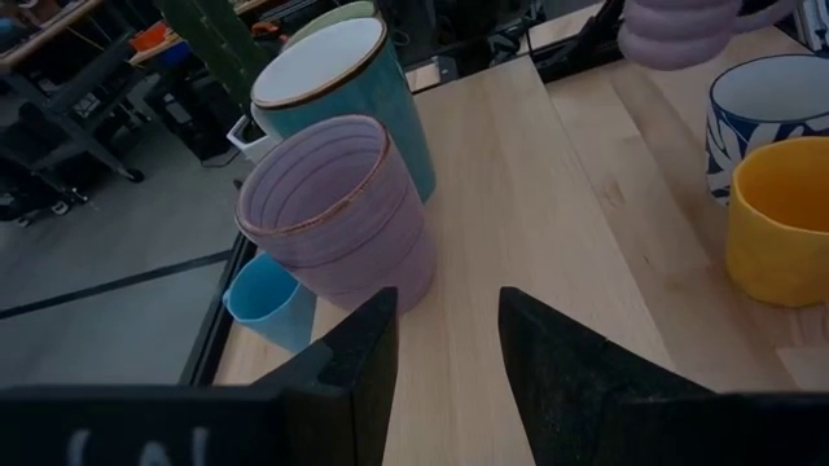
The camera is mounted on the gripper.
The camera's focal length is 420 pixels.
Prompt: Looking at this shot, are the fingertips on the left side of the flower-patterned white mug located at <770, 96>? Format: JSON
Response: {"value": true}

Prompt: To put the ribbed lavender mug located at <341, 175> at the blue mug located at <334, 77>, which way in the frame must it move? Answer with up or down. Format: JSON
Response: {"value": "up"}

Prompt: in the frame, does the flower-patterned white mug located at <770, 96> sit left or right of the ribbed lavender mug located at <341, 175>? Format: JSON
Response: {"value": "right"}

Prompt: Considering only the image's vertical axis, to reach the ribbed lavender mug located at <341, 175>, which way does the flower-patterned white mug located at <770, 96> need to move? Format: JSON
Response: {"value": "down"}

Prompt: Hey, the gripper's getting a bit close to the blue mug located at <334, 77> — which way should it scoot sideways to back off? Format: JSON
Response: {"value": "right"}

